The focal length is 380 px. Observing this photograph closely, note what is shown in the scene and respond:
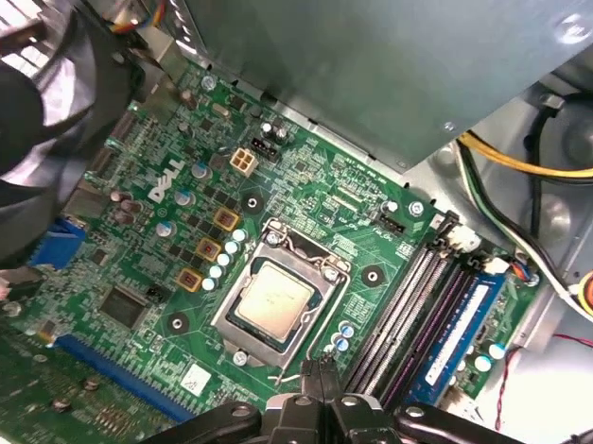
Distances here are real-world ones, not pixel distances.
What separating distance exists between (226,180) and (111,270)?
79 millimetres

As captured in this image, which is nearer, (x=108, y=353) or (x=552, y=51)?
(x=552, y=51)

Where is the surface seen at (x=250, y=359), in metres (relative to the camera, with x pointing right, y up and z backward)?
(-0.025, -0.073, -0.196)

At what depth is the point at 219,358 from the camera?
19.8cm

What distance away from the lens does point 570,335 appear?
0.691 ft

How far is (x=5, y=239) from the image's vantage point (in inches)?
5.39

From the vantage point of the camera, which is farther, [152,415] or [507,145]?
[507,145]

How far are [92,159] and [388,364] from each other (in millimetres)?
171

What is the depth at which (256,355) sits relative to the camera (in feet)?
0.638

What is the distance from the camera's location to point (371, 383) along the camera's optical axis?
0.633 feet

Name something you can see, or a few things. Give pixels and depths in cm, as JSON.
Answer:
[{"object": "cpu", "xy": [270, 299], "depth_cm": 19.5}, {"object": "green motherboard", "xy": [147, 234], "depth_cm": 20.4}, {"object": "metal-framed socket", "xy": [321, 266], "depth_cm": 20.0}, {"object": "blue memory module", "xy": [458, 332], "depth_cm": 17.8}]

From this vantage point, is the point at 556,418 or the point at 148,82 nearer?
the point at 148,82

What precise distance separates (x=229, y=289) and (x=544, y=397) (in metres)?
0.187

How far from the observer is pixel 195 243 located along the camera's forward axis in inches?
8.00

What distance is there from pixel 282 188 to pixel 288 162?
1.5 cm

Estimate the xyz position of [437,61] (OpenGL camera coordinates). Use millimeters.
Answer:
(42, 48, -111)

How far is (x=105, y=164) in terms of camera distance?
0.206 metres

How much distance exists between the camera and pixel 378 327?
7.66 inches
